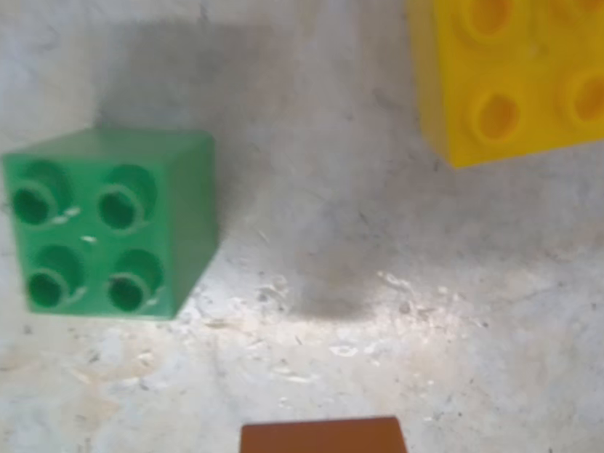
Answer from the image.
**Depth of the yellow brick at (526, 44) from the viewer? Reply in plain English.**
Maybe 0.082 meters.

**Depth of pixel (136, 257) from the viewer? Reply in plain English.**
Maybe 0.098 meters.

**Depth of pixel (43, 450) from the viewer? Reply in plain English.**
Maybe 0.167 meters.

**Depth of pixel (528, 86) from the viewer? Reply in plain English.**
Maybe 0.084 meters.

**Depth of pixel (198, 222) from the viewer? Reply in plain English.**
Maybe 0.117 meters.

